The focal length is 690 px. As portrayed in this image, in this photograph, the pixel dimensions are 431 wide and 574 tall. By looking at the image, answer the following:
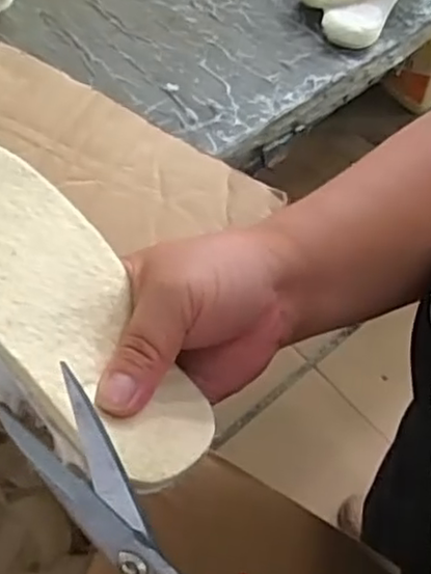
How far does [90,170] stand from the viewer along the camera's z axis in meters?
0.401

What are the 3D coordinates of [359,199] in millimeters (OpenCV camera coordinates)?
(69, -43, 336)

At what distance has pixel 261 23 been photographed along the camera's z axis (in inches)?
33.59

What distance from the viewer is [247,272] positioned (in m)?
0.294

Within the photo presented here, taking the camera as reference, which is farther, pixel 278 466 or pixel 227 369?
pixel 278 466

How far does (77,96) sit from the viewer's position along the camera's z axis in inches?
16.73

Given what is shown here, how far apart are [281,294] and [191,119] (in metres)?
0.487

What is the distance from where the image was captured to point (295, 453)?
1339 mm

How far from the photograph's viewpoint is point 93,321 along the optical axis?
10.80 inches

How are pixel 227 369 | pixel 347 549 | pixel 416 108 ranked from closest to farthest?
pixel 227 369 → pixel 347 549 → pixel 416 108

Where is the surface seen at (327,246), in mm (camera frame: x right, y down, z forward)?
(51, -19, 319)

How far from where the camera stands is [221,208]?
417mm

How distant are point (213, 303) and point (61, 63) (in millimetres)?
630

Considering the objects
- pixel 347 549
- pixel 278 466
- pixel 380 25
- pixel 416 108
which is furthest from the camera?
pixel 416 108

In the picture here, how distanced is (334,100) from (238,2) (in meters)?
0.194

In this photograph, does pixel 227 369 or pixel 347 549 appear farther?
pixel 347 549

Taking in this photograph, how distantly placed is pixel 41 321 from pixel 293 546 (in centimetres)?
18.7

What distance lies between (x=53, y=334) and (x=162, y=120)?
0.538 metres

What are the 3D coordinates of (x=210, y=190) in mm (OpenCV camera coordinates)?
(-4, -60, 420)

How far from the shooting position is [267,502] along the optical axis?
0.364 meters

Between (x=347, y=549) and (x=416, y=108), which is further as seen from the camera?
(x=416, y=108)

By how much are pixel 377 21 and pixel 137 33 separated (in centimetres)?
29.3

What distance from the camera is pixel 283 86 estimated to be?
2.594 feet
